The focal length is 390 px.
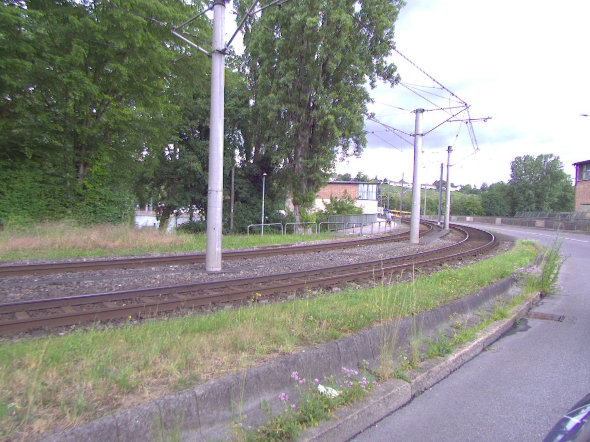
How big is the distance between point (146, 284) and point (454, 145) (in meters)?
31.9

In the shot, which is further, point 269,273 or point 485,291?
point 269,273

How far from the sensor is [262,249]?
1549 centimetres

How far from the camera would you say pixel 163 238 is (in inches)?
582

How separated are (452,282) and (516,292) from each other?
1373 millimetres

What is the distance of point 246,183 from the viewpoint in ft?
92.3

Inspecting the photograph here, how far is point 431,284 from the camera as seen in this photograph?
24.3 feet

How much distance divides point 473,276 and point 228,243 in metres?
9.96

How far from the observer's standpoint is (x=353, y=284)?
854 centimetres

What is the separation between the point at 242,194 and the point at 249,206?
1.13m

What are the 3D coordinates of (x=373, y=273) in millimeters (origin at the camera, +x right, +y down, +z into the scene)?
(1876, 1232, 9782)

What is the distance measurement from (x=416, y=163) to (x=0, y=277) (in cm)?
1813

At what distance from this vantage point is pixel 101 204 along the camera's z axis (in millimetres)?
16587

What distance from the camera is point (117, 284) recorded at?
7.69m

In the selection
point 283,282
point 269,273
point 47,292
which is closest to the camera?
point 47,292

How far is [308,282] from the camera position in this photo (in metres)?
8.11

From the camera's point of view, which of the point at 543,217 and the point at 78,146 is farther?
the point at 543,217

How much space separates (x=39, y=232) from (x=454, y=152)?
31368 millimetres

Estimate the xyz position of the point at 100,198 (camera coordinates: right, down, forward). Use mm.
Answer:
(-8587, -971, 16765)

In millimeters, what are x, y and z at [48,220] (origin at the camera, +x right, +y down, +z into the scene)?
(-9978, -22, 15164)

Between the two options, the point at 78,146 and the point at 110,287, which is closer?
the point at 110,287

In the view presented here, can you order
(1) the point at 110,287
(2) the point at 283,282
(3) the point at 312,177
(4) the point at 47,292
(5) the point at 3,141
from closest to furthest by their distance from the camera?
(4) the point at 47,292
(1) the point at 110,287
(2) the point at 283,282
(5) the point at 3,141
(3) the point at 312,177

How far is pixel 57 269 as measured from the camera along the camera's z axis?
8.59m
